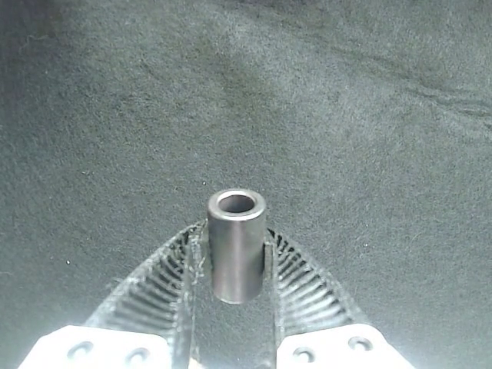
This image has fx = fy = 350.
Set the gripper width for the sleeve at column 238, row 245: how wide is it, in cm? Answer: 1.8cm
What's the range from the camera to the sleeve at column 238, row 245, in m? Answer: 0.113m
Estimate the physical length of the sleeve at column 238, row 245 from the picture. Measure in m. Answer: 0.041m
